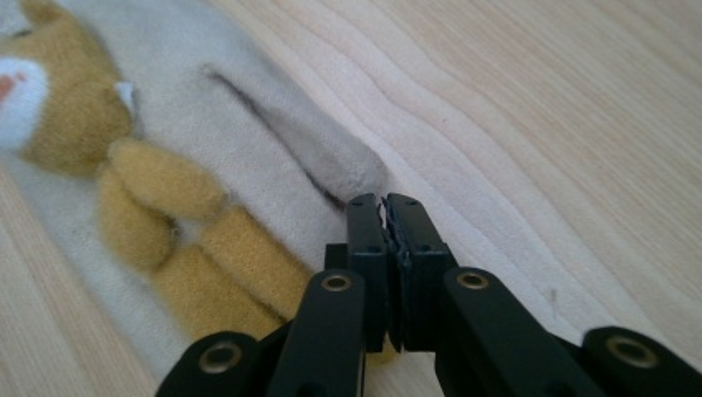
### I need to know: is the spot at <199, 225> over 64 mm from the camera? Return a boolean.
true

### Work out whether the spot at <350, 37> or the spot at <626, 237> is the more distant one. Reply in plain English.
Looks like the spot at <350, 37>.

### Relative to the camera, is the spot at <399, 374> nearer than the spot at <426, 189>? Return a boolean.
true

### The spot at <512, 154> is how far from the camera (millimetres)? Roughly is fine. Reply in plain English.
Depth: 144 mm.

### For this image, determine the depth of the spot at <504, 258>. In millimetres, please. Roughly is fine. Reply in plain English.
Depth: 131 mm.

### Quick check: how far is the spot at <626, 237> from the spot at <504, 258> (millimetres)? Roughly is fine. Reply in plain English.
About 49 mm.

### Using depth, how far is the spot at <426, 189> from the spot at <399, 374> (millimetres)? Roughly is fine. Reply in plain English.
Looks like 66 mm.

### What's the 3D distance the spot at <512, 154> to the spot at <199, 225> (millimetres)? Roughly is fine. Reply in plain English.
About 118 mm apart.

